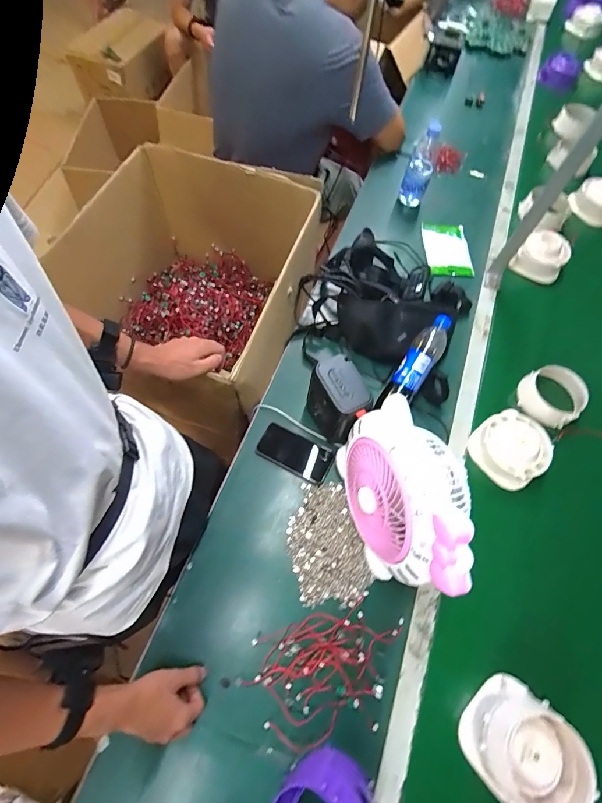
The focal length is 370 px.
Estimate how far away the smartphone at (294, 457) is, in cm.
74.8
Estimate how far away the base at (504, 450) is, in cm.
76.2
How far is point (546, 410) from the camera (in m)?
0.782
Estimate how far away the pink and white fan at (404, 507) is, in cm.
59.2
